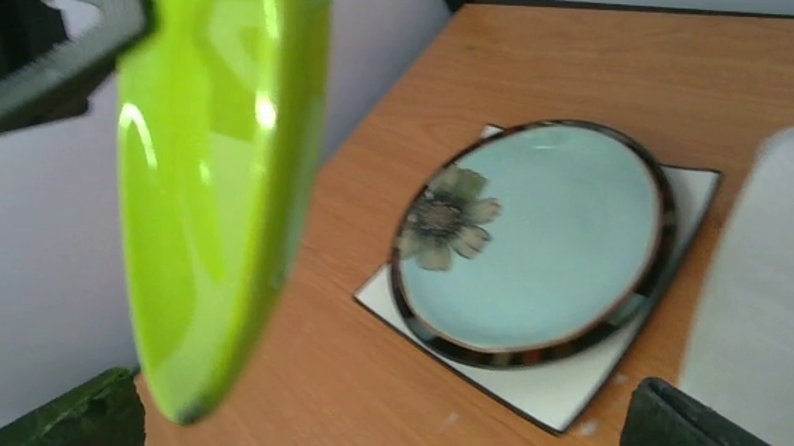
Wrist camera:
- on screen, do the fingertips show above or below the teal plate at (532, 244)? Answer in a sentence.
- The fingertips appear below the teal plate at (532, 244) in the photo.
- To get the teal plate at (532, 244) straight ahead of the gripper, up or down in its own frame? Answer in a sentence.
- It's down.
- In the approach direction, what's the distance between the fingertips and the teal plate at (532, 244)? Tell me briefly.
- 0.296 metres or so.
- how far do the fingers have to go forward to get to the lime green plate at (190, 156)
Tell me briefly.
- Approx. 0.084 metres.
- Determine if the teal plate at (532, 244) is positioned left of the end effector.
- no
